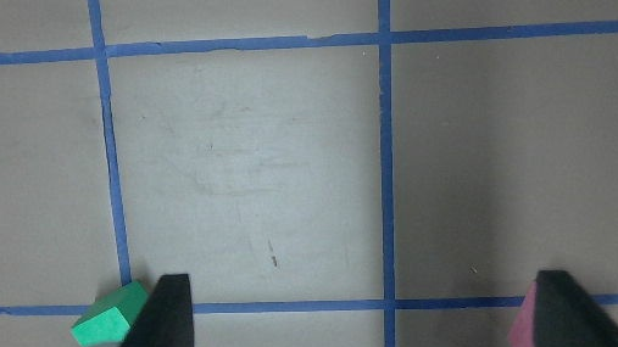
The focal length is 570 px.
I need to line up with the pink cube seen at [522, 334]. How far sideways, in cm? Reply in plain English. Compared with the fingertips, the pink cube seen at [522, 334] sits off to the side by 15.6 cm to the right.
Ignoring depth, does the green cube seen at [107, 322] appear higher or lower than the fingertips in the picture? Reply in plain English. The green cube seen at [107, 322] is lower in the picture.
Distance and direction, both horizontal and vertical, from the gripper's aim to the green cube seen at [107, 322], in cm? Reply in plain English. The lateral and vertical move bringing the gripper in line with the green cube seen at [107, 322] is 20.3 cm to the left and 18.0 cm down.
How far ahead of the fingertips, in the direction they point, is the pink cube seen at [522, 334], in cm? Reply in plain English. Looking down the gripper's axis, the fingertips are behind the pink cube seen at [522, 334] by 30.7 cm.
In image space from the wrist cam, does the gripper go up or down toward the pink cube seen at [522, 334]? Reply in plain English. To point straight at the pink cube seen at [522, 334], the robot's hand shifts in its camera picture down.
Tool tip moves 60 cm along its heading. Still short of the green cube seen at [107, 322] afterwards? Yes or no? No
